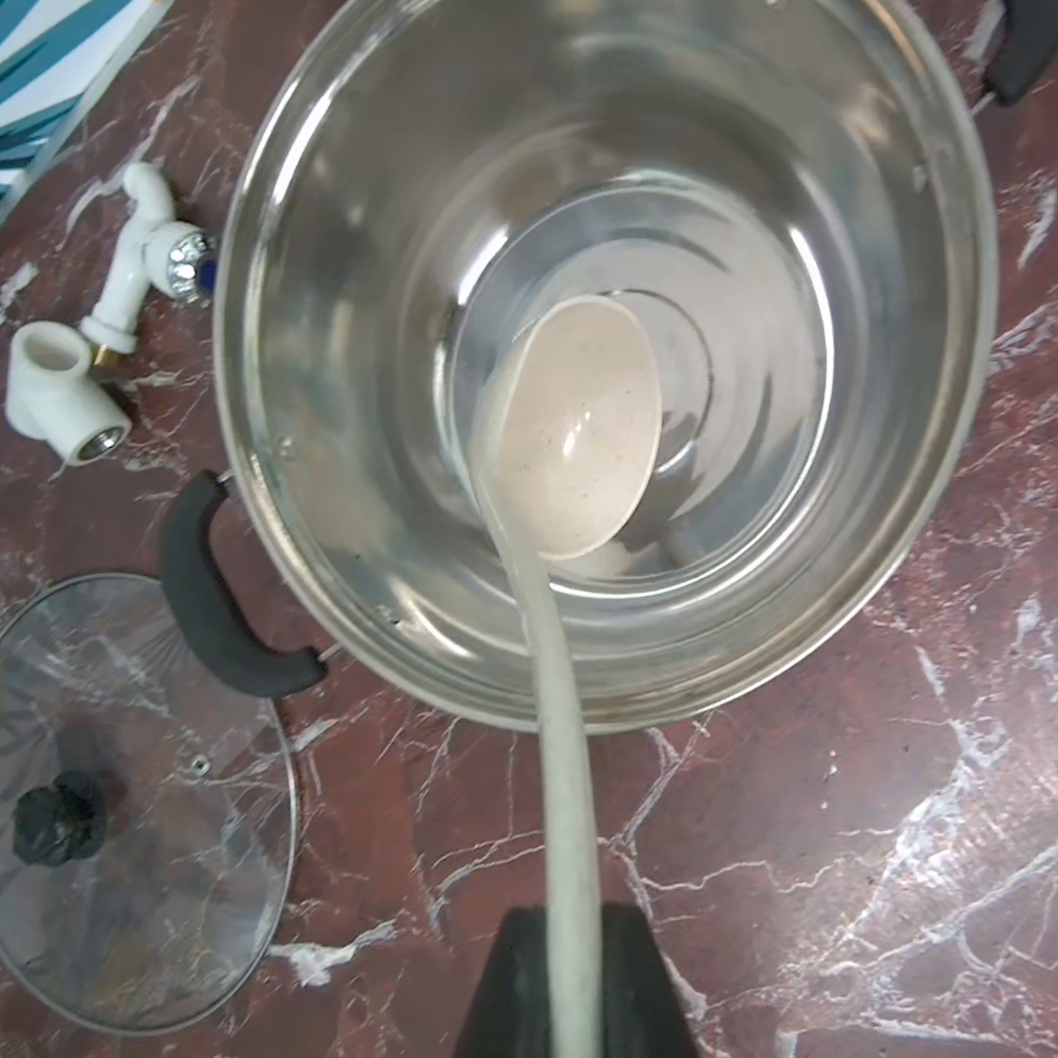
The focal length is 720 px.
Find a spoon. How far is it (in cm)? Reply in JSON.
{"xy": [561, 453], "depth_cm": 26.0}
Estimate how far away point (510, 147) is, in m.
0.30
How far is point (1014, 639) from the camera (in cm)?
30.3
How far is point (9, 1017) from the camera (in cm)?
43.5
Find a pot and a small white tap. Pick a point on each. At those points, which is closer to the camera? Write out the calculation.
Pot: at (631, 98), depth ≈ 29.2 cm
Small white tap: at (163, 249), depth ≈ 37.5 cm
Depths: 29.2 < 37.5
Answer: pot
